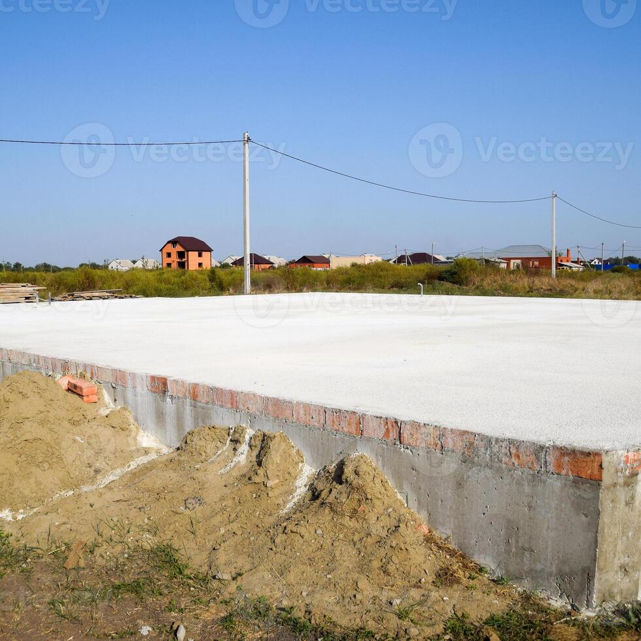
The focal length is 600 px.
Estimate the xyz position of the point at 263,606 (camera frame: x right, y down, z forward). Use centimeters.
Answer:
(-26, 127, 267)

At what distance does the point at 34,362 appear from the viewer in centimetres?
568

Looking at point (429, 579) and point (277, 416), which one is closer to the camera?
point (429, 579)

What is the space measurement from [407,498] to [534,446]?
76 centimetres

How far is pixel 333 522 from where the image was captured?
3049 mm

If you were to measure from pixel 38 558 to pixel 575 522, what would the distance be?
8.93 ft

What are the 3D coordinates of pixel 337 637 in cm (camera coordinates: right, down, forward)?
(7, 130, 245)

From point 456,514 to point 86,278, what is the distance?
77.5 feet

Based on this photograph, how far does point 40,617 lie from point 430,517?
1.89 meters

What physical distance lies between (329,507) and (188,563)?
0.78 m

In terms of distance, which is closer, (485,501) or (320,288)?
(485,501)

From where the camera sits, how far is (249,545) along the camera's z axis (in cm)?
310

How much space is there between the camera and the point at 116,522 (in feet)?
11.2

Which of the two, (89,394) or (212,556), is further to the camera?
(89,394)

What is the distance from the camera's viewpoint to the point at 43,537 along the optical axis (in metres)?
3.38

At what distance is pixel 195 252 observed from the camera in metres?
62.1

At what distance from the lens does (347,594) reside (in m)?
2.68

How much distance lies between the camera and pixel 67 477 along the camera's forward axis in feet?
13.4

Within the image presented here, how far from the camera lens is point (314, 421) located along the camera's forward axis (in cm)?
350

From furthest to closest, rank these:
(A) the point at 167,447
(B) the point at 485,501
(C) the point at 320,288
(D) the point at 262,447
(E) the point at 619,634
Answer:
(C) the point at 320,288 > (A) the point at 167,447 > (D) the point at 262,447 > (B) the point at 485,501 > (E) the point at 619,634

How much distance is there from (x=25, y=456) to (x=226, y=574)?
192 centimetres

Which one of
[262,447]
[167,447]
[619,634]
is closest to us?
[619,634]

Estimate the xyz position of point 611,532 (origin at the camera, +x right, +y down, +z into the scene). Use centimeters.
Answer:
(122, 89, 252)
